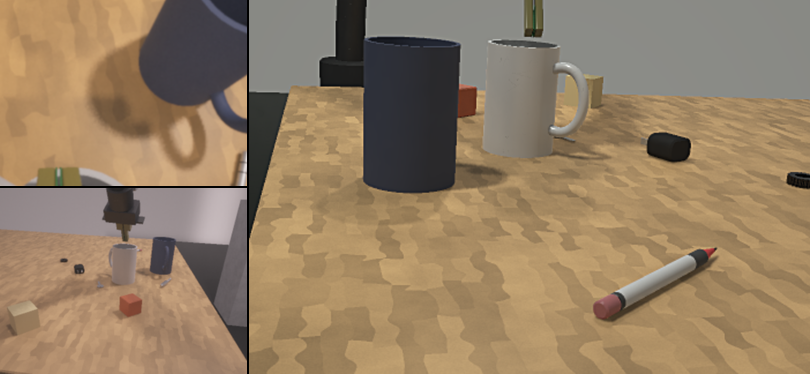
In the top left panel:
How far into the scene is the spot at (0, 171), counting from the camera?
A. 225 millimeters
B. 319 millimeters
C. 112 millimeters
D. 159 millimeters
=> A
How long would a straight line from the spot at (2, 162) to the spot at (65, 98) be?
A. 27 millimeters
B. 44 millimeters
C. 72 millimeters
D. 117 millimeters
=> C
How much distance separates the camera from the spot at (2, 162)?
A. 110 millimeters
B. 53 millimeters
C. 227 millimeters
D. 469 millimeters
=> C
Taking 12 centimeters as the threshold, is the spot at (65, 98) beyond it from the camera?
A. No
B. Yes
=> B
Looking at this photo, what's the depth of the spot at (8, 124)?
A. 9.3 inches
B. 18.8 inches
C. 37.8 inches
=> A
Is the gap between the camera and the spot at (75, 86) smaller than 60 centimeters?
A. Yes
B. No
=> A
